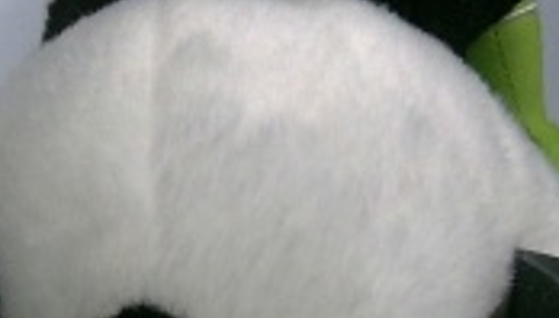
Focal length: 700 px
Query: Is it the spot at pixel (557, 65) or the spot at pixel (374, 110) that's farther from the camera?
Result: the spot at pixel (557, 65)
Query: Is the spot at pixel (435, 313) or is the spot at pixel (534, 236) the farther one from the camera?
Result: the spot at pixel (534, 236)
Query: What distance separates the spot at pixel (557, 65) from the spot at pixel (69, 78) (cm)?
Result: 27.0 cm
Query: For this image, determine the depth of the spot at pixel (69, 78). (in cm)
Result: 8.6 cm
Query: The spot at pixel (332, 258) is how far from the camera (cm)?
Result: 7.4 cm
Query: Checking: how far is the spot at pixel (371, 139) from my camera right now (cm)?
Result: 8.3 cm
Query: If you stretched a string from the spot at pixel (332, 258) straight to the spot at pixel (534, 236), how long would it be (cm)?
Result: 3.7 cm
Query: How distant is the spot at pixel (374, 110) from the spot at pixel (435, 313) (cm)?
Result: 2.5 cm
